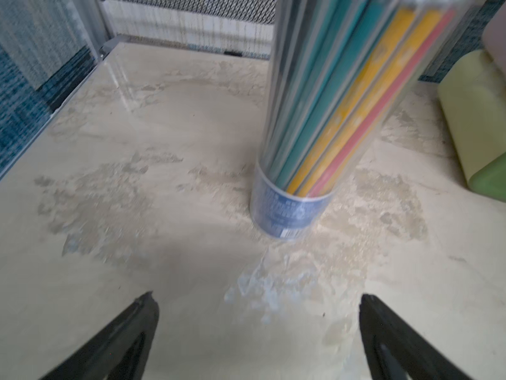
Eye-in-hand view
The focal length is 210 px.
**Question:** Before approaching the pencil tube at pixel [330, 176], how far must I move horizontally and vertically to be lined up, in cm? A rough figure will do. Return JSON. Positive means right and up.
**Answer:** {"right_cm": 4, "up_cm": 4}

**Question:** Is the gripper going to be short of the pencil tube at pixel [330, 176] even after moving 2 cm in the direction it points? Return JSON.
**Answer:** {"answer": true}

